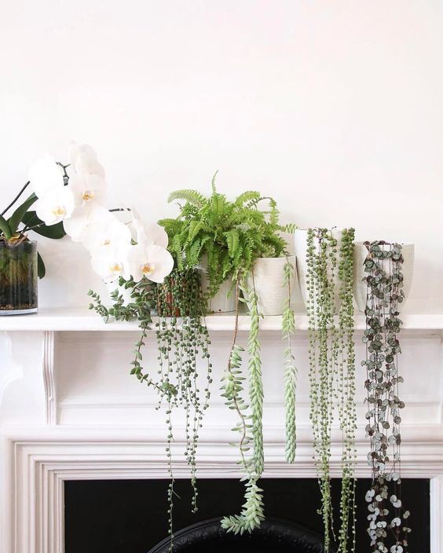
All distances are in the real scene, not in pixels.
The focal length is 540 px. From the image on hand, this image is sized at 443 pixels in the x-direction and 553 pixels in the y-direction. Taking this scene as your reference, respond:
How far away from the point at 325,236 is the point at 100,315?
1.92 ft

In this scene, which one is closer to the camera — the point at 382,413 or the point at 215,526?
the point at 382,413

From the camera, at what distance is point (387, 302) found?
130 cm

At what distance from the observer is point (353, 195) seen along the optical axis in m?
1.54

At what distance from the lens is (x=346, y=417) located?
1510 millimetres

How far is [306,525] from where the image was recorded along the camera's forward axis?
5.21 ft

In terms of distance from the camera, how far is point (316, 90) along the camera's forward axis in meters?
1.54

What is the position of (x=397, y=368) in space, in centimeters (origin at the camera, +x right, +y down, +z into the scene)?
(47, 25, 146)

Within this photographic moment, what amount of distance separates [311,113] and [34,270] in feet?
2.86

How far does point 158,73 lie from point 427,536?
156 cm

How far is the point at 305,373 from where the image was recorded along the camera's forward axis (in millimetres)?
1526

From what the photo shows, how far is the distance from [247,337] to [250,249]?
0.32 meters

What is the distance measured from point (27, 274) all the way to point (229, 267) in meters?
0.51

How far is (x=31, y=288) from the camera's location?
4.47ft

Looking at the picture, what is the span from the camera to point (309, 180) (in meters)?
1.54

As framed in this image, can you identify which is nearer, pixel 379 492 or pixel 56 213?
pixel 56 213

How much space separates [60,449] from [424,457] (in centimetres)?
103

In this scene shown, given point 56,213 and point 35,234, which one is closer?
point 56,213

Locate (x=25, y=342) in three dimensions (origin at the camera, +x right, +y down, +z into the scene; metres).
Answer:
(-0.53, 0.18, 1.46)

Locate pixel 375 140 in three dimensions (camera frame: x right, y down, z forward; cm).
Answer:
(44, -38, 154)

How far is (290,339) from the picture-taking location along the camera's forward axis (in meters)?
1.44
